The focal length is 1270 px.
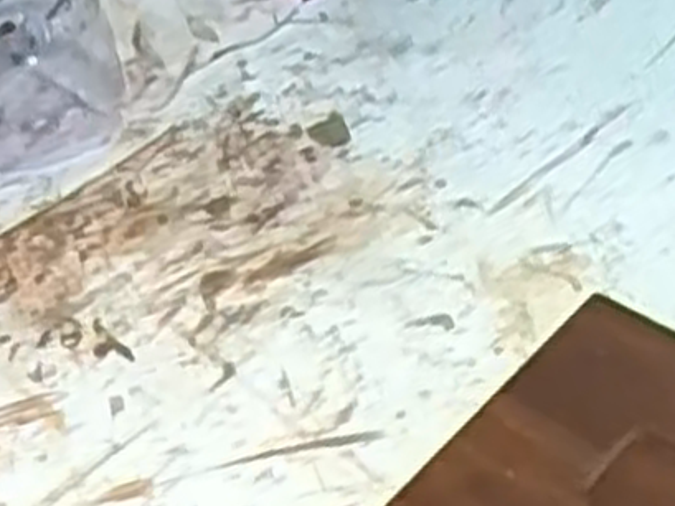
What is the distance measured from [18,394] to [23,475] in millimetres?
44

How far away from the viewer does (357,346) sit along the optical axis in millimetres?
545

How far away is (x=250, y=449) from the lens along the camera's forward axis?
1.655 ft

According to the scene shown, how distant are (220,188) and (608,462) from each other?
0.274 m

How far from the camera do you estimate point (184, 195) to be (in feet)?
2.035

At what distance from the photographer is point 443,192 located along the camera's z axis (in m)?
0.618

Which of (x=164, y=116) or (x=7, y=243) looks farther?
(x=164, y=116)

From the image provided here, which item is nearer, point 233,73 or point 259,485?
point 259,485

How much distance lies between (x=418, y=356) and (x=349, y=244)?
0.261 feet

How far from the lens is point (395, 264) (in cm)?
58.2

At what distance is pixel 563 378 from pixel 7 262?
11.24 inches

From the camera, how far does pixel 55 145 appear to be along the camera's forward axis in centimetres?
65.5

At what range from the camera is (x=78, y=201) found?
616 mm

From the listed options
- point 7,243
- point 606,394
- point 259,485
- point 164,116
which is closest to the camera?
point 606,394

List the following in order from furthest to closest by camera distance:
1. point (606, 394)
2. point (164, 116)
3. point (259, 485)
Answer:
point (164, 116)
point (259, 485)
point (606, 394)

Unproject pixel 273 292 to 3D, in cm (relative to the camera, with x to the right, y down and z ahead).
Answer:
(-2.9, 1.8, 57.2)

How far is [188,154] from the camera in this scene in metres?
0.642

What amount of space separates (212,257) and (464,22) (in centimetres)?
22.8

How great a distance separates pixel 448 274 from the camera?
57.5 cm

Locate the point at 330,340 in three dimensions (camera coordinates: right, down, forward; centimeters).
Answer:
(-0.3, 3.8, 54.9)

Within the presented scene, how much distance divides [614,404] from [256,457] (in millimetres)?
149

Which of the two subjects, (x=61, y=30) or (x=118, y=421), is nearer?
(x=118, y=421)

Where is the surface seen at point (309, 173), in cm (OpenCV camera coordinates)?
(-1.4, -3.9, 63.0)
